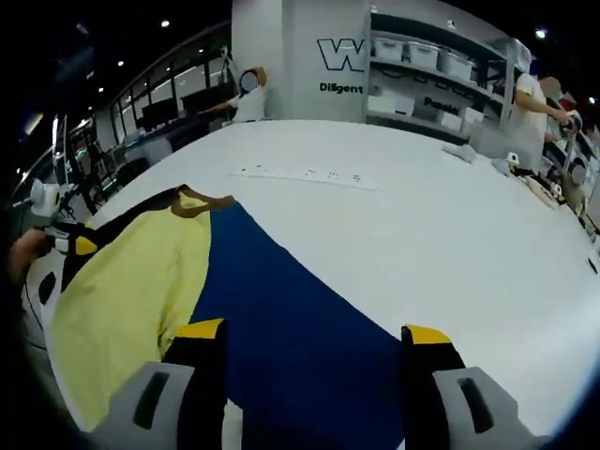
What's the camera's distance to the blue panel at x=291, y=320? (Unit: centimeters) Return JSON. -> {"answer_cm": 15.3}
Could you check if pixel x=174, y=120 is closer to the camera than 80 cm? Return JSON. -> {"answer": false}
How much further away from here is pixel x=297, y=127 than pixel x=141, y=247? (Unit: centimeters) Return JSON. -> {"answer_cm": 47.8}
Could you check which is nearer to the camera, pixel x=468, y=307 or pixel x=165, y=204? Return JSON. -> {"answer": "pixel x=468, y=307"}
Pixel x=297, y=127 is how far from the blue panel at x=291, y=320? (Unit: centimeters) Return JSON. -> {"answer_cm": 73.0}
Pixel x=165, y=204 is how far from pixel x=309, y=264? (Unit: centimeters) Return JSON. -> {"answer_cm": 29.5}
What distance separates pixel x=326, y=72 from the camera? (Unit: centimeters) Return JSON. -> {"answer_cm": 180.7}
